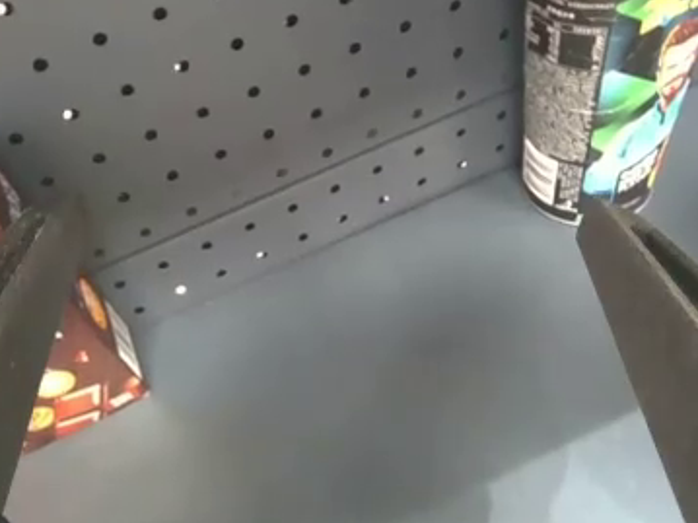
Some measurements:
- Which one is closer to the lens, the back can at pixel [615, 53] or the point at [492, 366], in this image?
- Closer: the back can at pixel [615, 53]
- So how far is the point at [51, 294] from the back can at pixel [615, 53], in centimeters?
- About 24.5 cm, straight-line.
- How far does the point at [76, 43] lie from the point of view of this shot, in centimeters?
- 23.5 cm from the camera.
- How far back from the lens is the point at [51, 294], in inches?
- About 4.1 in.
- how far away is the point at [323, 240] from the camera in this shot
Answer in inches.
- The camera is 14.5 in from the point at [323, 240].
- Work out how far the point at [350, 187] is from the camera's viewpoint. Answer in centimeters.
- 34.8 cm or so.
